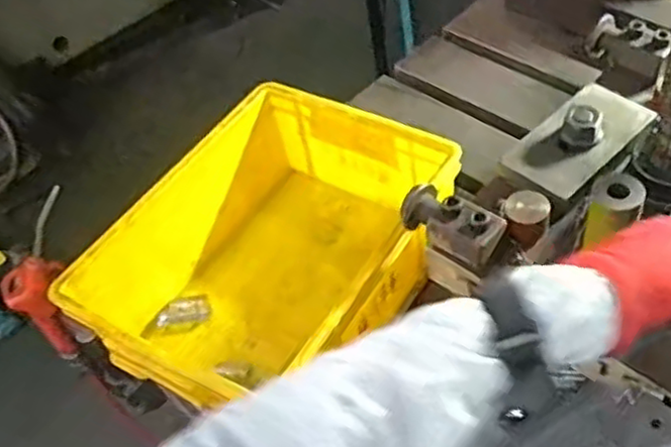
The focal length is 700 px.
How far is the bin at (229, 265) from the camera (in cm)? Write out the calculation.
Edge pixels: (137, 377), (404, 124)
Real span ~ 38.0 cm
Span in the image = sqrt((404 - 137)**2 + (377 - 124)**2) = 368 px
Depth = focal length * real span / span in the image = 700 * 38.0 / 368 = 72.3 cm
